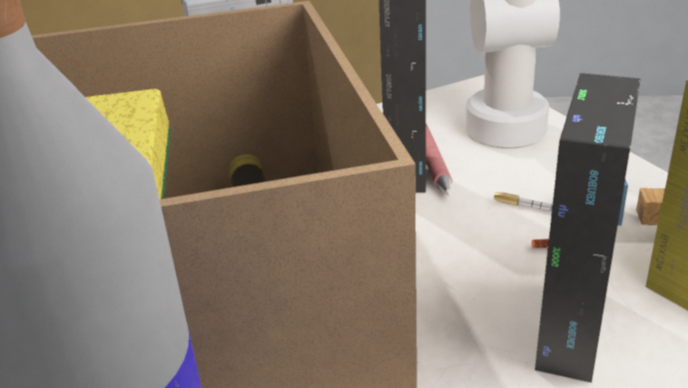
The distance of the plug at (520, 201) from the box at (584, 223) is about 0.24 m.
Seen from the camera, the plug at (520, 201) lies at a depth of 0.67 m.
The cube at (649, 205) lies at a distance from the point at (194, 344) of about 0.40 m.
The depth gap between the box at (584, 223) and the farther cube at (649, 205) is 0.19 m.
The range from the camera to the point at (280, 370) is 0.46 m.
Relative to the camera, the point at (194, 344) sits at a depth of 0.43 m.
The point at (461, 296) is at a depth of 0.57 m.
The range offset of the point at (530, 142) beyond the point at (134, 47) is 0.12 m.
